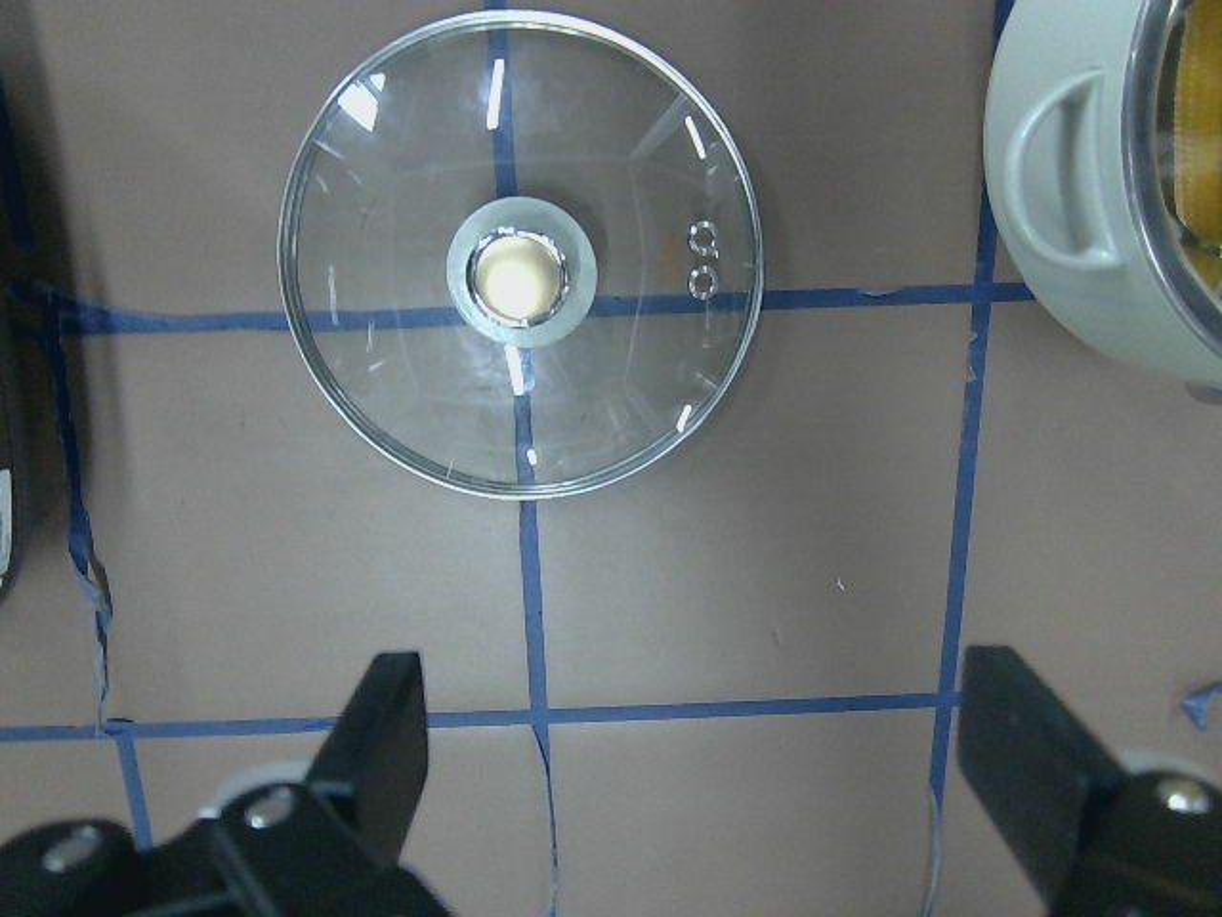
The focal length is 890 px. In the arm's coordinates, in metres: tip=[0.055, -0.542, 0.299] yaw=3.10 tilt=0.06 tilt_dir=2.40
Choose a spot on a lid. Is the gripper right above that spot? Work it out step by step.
Lid: at (524, 262)
Going straight down, the gripper lands at: (632, 381)
Offset right in the image ≈ -0.047 m
Offset up in the image ≈ 0.065 m
Image right, in the arm's axes = (cos(yaw), sin(yaw)) = (cos(3.10), sin(3.10)) = (-0.999, 0.042)
Image up, in the arm's axes = (-sin(yaw), cos(yaw)) = (-0.042, -0.999)
Move = offset right · image right + offset up · image up = -0.047 · (-0.999, 0.042) + 0.065 · (-0.042, -0.999) = (0.044, -0.067) m
Goal = tip + move = (0.055, -0.542) + (0.044, -0.067) = (0.099, -0.609) m
Length of the move = √(0.044² + (-0.067)²) = 0.080 m
Lined up (within 0.02 m)? 0.080 ≥ 0.02, so no
